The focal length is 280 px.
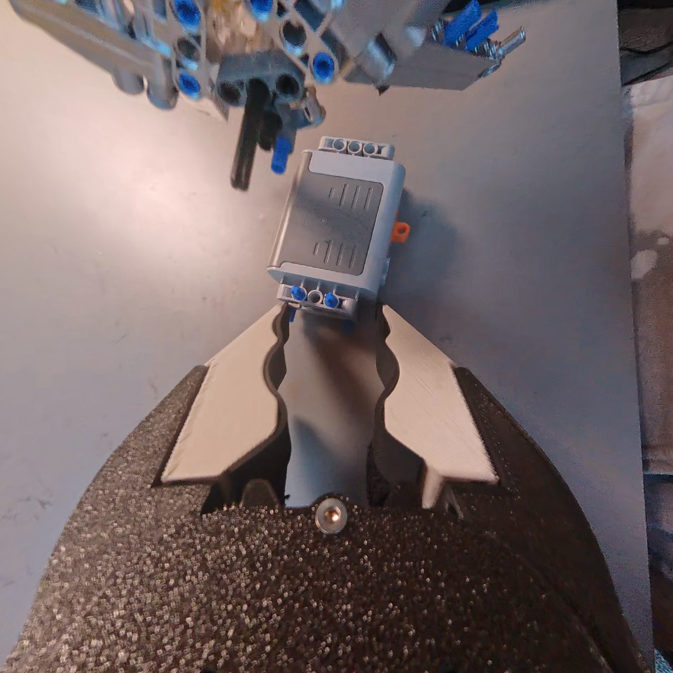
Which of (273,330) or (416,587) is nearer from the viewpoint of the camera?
(416,587)

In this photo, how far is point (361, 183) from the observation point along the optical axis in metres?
0.123

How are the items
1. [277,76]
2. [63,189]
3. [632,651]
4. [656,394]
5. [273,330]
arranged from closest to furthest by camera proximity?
[632,651]
[277,76]
[273,330]
[656,394]
[63,189]

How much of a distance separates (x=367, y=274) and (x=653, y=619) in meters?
0.258

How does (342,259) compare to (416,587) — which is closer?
(416,587)

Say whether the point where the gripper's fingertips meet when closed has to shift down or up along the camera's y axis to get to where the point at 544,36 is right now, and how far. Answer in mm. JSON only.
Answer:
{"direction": "up", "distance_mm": 163}

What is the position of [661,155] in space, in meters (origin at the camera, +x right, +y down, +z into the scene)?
(0.161, -0.090, 0.140)

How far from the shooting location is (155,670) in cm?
3.6

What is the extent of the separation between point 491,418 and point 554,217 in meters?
0.138

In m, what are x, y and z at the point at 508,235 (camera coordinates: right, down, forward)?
(0.094, -0.055, 0.155)

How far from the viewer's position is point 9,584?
0.528 ft

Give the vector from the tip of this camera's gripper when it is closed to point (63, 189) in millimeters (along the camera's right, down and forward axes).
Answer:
(-188, -87, 42)

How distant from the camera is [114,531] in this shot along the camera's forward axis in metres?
0.053

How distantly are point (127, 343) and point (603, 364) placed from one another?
0.264 m

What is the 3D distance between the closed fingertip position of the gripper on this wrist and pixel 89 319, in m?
0.159

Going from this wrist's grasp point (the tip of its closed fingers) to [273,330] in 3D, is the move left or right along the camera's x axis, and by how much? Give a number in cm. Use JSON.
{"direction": "left", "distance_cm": 2.5}

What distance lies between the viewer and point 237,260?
0.567 ft

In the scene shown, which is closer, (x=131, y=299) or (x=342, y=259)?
(x=342, y=259)

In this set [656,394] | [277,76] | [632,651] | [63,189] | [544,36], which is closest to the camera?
[632,651]

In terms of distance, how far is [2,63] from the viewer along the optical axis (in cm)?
21.7

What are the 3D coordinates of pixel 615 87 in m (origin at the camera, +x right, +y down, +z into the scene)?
(0.156, -0.139, 0.158)

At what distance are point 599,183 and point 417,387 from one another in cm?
16.6

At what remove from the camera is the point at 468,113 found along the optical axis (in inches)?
6.56

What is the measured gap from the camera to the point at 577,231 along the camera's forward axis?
0.150 m

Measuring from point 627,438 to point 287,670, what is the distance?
0.575 ft

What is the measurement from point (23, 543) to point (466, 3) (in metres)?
0.415

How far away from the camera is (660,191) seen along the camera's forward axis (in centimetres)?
13.7
